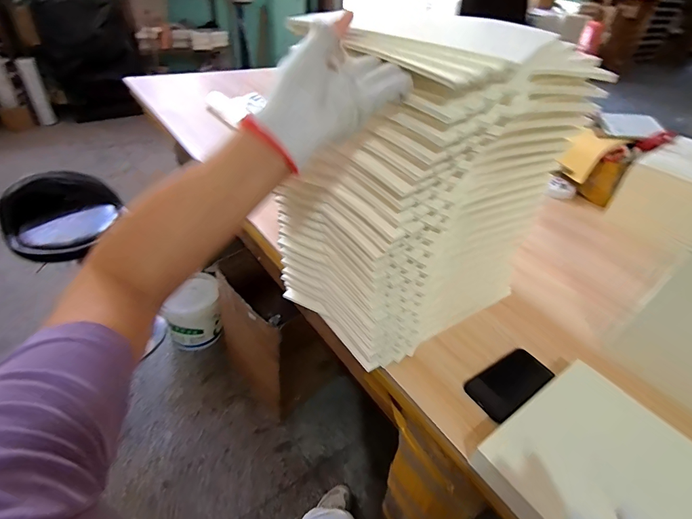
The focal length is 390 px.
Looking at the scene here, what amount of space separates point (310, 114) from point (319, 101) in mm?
17

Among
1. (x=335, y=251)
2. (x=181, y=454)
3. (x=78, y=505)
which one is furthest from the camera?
(x=181, y=454)

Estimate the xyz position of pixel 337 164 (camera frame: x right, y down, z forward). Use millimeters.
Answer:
(-11, -125, 505)

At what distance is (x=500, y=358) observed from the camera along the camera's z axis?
651 mm

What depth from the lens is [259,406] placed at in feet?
4.51

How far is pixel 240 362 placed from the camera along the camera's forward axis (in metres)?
1.48

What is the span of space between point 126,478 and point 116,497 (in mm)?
62

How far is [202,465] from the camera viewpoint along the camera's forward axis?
47.20 inches

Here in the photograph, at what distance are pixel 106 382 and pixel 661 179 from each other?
110.6 cm

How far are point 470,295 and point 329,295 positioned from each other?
10.38 inches

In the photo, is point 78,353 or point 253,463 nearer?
point 78,353

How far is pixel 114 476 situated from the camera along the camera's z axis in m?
1.20

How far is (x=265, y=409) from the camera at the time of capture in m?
1.36

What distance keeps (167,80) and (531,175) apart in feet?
5.45

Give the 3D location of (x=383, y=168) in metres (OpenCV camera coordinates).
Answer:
(0.042, -0.104, 0.439)

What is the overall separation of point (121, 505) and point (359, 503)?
69.3 cm

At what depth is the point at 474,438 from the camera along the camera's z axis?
542 millimetres

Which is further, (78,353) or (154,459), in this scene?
(154,459)

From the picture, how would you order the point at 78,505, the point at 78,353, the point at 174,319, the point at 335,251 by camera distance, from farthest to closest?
the point at 174,319, the point at 335,251, the point at 78,353, the point at 78,505

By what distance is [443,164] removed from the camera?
404 mm

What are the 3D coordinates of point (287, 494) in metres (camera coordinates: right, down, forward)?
(-0.181, 0.722, 1.185)

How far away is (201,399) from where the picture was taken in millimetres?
1381
